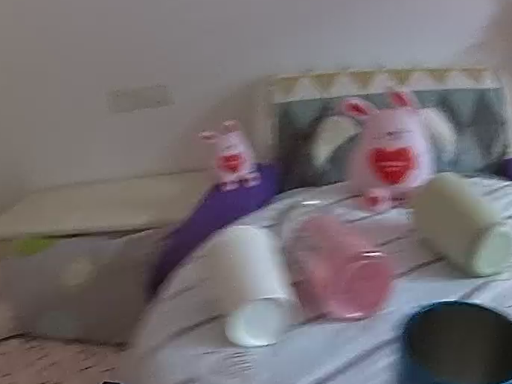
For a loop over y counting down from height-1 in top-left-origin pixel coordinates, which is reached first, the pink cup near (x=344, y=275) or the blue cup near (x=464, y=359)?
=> The blue cup
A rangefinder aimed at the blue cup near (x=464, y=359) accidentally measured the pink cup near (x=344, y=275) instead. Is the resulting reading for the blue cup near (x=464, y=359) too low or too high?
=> Too high
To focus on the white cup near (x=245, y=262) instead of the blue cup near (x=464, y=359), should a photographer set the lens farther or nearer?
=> Farther
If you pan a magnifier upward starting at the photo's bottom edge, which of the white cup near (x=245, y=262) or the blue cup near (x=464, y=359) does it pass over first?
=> The blue cup
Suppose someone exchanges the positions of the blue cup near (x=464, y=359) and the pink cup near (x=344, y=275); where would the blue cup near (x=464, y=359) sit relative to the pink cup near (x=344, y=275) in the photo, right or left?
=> Left
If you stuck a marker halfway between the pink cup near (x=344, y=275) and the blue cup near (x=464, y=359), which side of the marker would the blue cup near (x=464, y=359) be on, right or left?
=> Right
